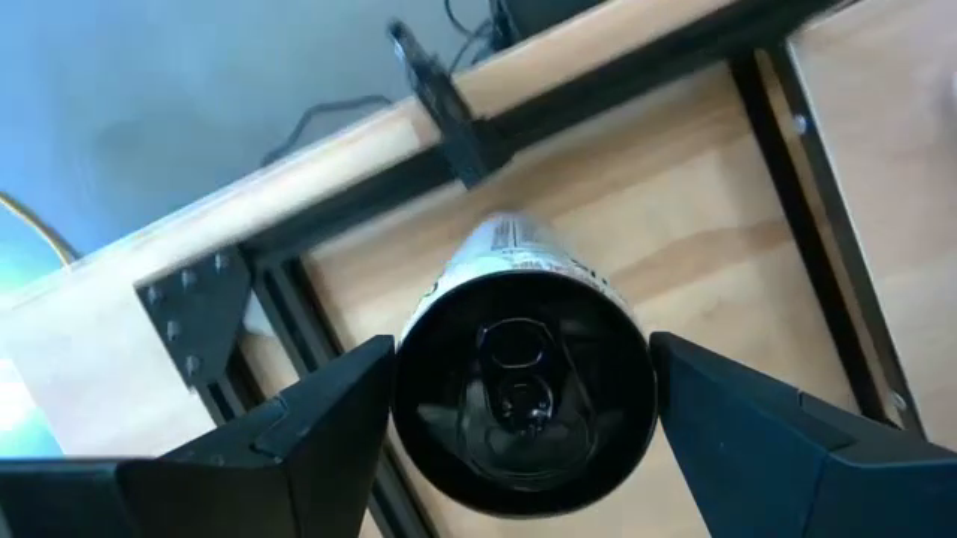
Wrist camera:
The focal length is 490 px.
- finger-to-wooden board @ (878, 53) gap: 18.6 centimetres.
